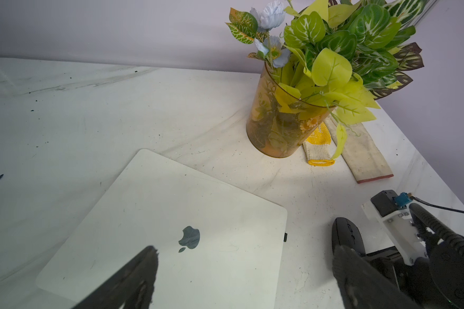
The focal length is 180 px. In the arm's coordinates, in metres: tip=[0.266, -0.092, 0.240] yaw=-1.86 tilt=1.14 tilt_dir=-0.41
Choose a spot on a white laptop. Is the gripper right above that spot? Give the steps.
White laptop: pixel (217, 274)
Going straight down, the gripper lands at: (211, 283)
Offset right in the picture ≈ 0.007 m
Offset up in the picture ≈ 0.011 m
Picture right, in the arm's axes = (cos(yaw), sin(yaw)) = (cos(-1.86), sin(-1.86)) = (-0.285, -0.958)
Picture up, in the arm's axes = (-sin(yaw), cos(yaw)) = (0.958, -0.285)
Move = offset right × picture right + offset up × picture up = 0.007 × (-0.285, -0.958) + 0.011 × (0.958, -0.285) = (0.009, -0.010) m
Goal = tip + move = (0.266, -0.092) + (0.009, -0.010) = (0.275, -0.102) m
Distance to move = √(0.009² + (-0.010)²) = 0.013 m
Lined up (within 0.02 m)? 0.013 < 0.02, so yes
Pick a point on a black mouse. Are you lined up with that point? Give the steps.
Black mouse: pixel (347, 236)
Going straight down, the gripper lands at: (211, 283)
Offset right in the picture ≈ 0.243 m
Offset up in the picture ≈ 0.073 m
Picture right, in the arm's axes = (cos(yaw), sin(yaw)) = (cos(-1.86), sin(-1.86)) = (-0.285, -0.958)
Picture up, in the arm's axes = (-sin(yaw), cos(yaw)) = (0.958, -0.285)
Move = offset right × picture right + offset up × picture up = 0.243 × (-0.285, -0.958) + 0.073 × (0.958, -0.285) = (0.001, -0.254) m
Goal = tip + move = (0.266, -0.092) + (0.001, -0.254) = (0.267, -0.346) m
Distance to move = √(0.001² + (-0.254)²) = 0.254 m
Lined up (within 0.02 m)? 0.254 ≥ 0.02, so no
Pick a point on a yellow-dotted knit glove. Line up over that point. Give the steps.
Yellow-dotted knit glove: pixel (315, 145)
Going straight down, the gripper lands at: (211, 283)
Offset right in the picture ≈ 0.236 m
Offset up in the picture ≈ 0.290 m
Picture right, in the arm's axes = (cos(yaw), sin(yaw)) = (cos(-1.86), sin(-1.86)) = (-0.285, -0.958)
Picture up, in the arm's axes = (-sin(yaw), cos(yaw)) = (0.958, -0.285)
Move = offset right × picture right + offset up × picture up = 0.236 × (-0.285, -0.958) + 0.290 × (0.958, -0.285) = (0.211, -0.309) m
Goal = tip + move = (0.266, -0.092) + (0.211, -0.309) = (0.477, -0.401) m
Distance to move = √(0.211² + (-0.309)²) = 0.374 m
Lined up to begin with (within 0.02 m)? 0.374 ≥ 0.02, so no
